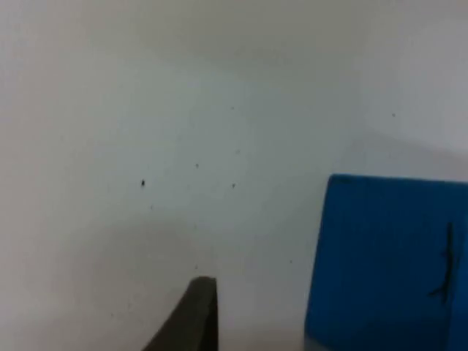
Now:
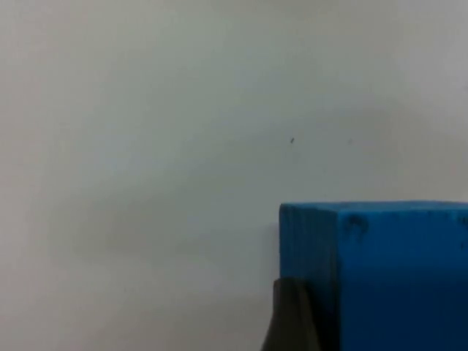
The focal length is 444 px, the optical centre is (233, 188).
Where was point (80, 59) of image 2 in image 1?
out of view
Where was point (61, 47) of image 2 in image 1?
out of view
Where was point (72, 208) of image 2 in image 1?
out of view
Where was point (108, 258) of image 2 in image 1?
out of view
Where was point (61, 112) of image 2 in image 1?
out of view
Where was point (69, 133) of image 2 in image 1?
out of view
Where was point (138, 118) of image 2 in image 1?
out of view
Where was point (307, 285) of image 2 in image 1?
on the gripper
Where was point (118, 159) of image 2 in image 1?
out of view
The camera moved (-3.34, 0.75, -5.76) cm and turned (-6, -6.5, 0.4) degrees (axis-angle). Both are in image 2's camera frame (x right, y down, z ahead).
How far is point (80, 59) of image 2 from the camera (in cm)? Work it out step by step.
In image 1: out of view, so can't triangulate
Depth by eye ~ 13.8 cm
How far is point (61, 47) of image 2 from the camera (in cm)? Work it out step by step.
In image 1: out of view, so can't triangulate
Depth by eye ~ 13.6 cm
